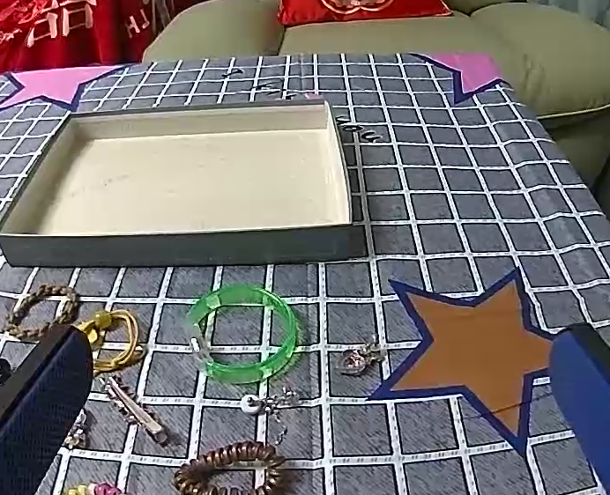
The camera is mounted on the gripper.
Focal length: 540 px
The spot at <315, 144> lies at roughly 0.552 m from the camera.
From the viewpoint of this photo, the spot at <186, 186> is 0.497 m away.
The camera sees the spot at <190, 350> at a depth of 0.357 m.
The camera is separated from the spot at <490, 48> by 1.000 m.
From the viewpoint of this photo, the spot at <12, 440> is 0.077 m away.
